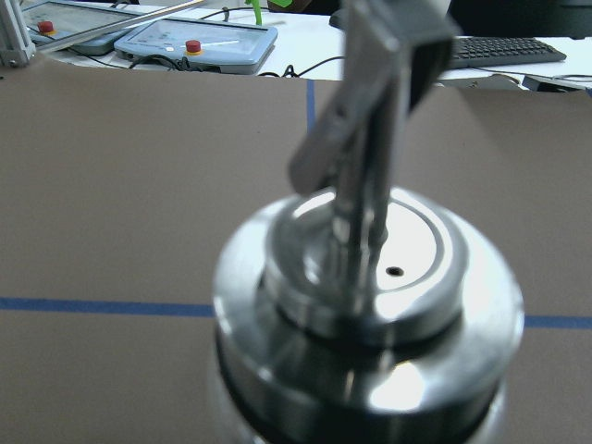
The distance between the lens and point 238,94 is 21.6 inches.
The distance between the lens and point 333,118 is 5.2 inches.
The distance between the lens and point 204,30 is 37.3 inches.
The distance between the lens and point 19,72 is 21.9 inches.
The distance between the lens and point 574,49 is 42.2 inches.
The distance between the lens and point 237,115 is 20.0 inches.
